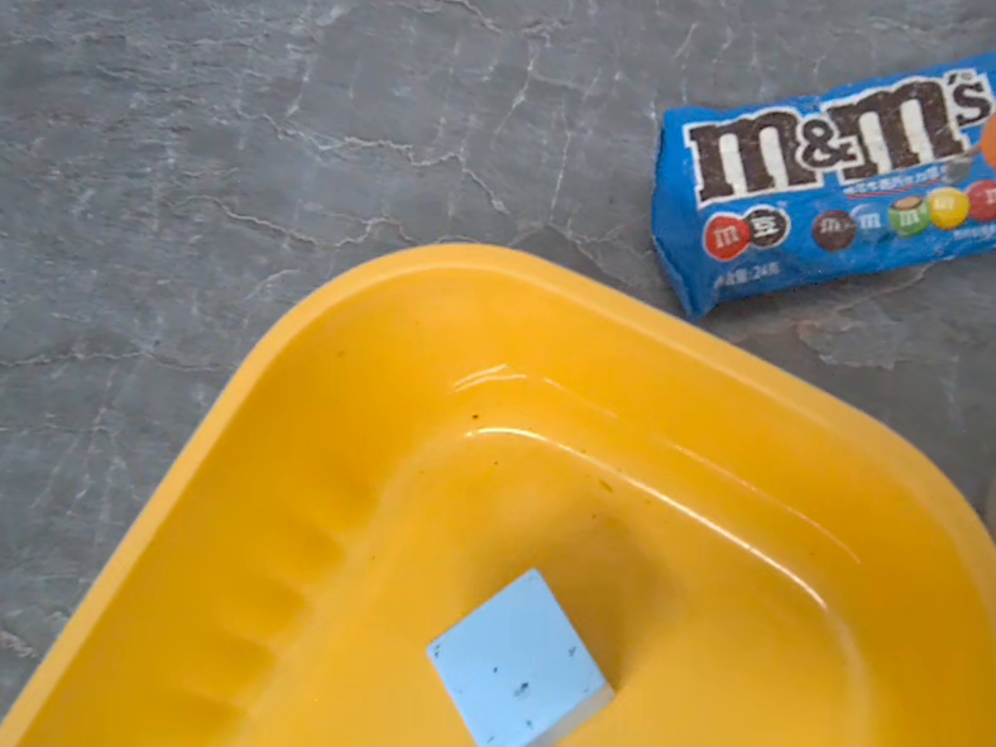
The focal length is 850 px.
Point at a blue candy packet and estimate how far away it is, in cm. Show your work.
Location: (911, 170)
Opposite edges: (891, 78), (935, 261)
Size in the image = √((935 − 891)² + (261 − 78)²) = 188 px
Real size ≈ 5.2 cm
Distance = focal length × real size ÷ size in the image = 850 × 5.2 ÷ 188 = 23.5 cm
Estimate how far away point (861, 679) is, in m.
0.198
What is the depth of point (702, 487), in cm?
21.0
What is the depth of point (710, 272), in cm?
22.9
